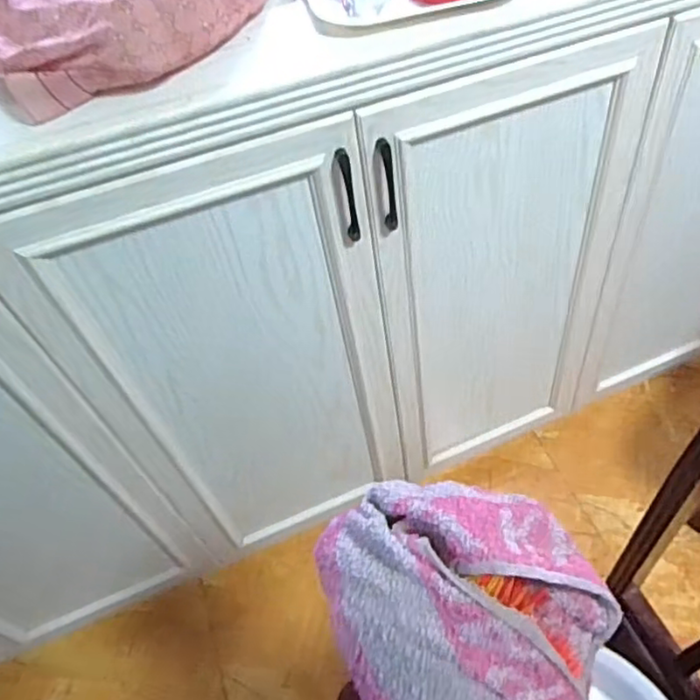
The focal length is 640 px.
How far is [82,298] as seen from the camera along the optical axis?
0.724 metres

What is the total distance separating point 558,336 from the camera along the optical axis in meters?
1.124

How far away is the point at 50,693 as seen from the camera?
1304 millimetres

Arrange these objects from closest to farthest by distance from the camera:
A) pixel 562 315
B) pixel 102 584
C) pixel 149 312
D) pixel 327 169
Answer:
1. pixel 327 169
2. pixel 149 312
3. pixel 562 315
4. pixel 102 584

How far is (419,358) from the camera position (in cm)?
101.6

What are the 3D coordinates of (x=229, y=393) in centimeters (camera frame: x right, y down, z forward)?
(-17.1, 5.9, 94.7)

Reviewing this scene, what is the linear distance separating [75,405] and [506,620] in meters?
0.666

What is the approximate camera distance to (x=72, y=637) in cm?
132.2

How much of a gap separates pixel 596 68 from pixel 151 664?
1292mm

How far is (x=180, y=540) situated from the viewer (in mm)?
1245

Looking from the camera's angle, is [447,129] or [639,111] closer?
[447,129]

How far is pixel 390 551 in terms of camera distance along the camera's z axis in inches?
15.45

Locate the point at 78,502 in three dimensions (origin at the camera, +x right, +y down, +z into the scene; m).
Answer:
(-0.450, 0.250, 1.134)

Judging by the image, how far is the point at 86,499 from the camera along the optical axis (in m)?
1.133

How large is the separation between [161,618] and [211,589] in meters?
0.105

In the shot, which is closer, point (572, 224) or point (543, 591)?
point (543, 591)

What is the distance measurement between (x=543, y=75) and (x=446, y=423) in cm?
69.8

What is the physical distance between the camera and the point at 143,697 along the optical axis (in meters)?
1.288

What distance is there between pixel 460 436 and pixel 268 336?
56.4 cm

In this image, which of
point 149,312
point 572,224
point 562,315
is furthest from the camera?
point 562,315

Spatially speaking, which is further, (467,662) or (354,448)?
(354,448)

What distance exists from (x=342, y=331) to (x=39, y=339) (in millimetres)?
373

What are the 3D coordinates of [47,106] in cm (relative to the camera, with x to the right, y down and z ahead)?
(-27.4, -22.4, 58.5)
